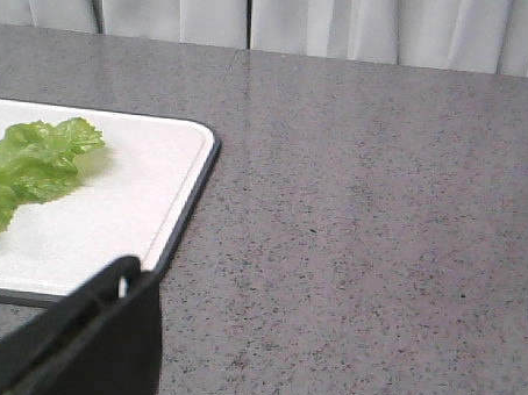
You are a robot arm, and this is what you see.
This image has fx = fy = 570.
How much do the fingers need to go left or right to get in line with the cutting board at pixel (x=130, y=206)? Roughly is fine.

0.17 meters to the left.

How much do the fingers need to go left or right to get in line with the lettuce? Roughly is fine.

0.25 meters to the left.

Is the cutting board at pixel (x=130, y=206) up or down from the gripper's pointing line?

Down.

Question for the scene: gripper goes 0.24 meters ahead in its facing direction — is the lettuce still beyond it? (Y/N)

Y.

